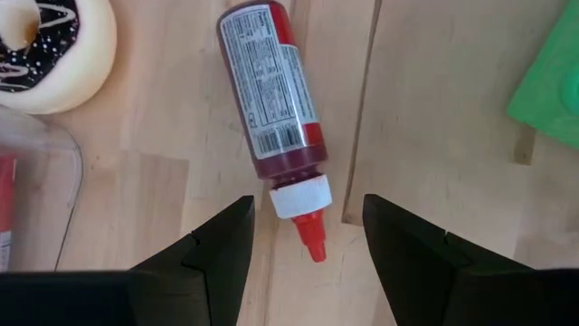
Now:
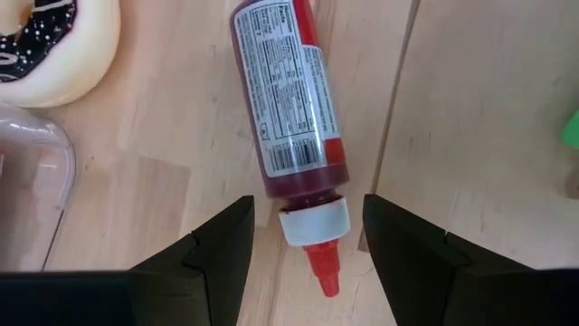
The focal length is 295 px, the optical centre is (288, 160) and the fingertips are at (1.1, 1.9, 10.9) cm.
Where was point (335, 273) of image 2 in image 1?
[321, 241]
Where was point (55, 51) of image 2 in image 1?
[61, 61]
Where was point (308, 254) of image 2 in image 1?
[296, 224]
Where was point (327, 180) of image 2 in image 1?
[308, 158]
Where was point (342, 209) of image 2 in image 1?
[324, 184]
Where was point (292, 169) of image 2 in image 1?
[278, 151]
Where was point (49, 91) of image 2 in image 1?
[56, 99]
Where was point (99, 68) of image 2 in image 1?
[100, 75]
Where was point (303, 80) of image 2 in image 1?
[282, 74]
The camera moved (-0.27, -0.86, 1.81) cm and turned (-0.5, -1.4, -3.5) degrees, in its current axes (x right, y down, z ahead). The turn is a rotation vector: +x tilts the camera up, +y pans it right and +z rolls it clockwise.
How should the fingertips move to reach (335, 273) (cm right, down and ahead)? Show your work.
In image 1: (321, 241)
Lens distortion: small
Without the rotation = (321, 241) rotated by (0.5, 1.4, 3.5) degrees = (323, 241)
Parallax in y = 241 − 273 = -32 px
Pixels from centre = 241 − 160 = 81 px
Depth = (focal length × move down − pixels from centre × move ahead) ÷ parallax = (295 × (-0.86) − 81 × 1.81) ÷ (-32) = (-253.7 − 146.61) ÷ (-32) = -400.31 ÷ (-32) = 12.5 cm
Right of the camera = (x − centre x) × depth ÷ focal length = (335 − 288) × 12.5 ÷ 295 = 2.0 cm
Down from the camera = (y − centre y) × depth ÷ focal length = (273 − 160) × 12.5 ÷ 295 = 4.8 cm
Offset = (right, down, depth) − fingertips = (2.0, 4.8, 12.5) − (1.1, 1.9, 10.9) = (0.9, 2.9, 1.6) cm
Between the fingers? no
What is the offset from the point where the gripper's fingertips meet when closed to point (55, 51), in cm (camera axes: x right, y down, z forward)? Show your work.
In image 1: (61, 61)
Lens distortion: small
Without the rotation = (61, 61) rotated by (0.5, 1.4, 3.5) degrees = (78, 47)
Parallax in x = 78 − 55 = 23 px
Pixels from centre = 78 − 288 = -210 px
Depth = (focal length × move right − pixels from centre × move ahead) ÷ parallax = (295 × (-0.27) − (-210) × 1.81) ÷ 23 = (-79.65 − (-380.1)) ÷ 23 = 300.45 ÷ 23 = 13.1 cm
Right of the camera ≈ -10.5 cm
Down from the camera ≈ -4.9 cm
Offset = (right, down, depth) − fingertips = (-10.5, -4.9, 13.1) − (1.1, 1.9, 10.9) = (-11.6, -6.8, 2.2) cm
Between the fingers? no
